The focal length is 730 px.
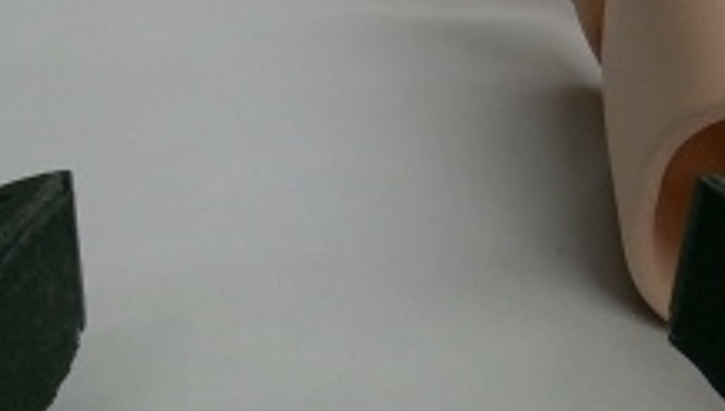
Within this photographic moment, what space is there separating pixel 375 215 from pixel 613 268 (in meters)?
0.06

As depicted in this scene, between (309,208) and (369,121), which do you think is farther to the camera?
(369,121)

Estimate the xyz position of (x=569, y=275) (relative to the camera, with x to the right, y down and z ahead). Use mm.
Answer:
(52, 17, 188)

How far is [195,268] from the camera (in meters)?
0.16

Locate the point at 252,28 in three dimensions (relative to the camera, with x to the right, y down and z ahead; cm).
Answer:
(-3.7, -5.9, 23.5)

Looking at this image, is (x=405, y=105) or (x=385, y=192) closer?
(x=385, y=192)

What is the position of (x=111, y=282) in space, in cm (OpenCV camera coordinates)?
(-5.2, 1.6, 14.8)

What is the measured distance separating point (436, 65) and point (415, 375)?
5.01 inches

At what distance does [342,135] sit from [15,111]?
3.45 inches

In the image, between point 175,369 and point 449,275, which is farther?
point 449,275

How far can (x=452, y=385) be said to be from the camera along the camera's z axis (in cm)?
15.4

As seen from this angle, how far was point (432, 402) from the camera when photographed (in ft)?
0.49

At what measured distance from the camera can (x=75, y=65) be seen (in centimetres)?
19.7

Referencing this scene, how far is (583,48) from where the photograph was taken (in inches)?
11.24

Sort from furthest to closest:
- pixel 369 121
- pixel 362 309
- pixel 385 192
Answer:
1. pixel 369 121
2. pixel 385 192
3. pixel 362 309

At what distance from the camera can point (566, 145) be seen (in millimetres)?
232

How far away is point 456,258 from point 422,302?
1.8 centimetres

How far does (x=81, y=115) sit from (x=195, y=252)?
2.12 inches

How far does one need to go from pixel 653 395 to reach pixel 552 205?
5.9 cm

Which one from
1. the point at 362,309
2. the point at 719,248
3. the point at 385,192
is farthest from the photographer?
the point at 385,192

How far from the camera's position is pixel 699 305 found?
3.80 inches

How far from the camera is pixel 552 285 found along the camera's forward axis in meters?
0.18

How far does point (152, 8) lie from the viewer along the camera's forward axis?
22.8 cm
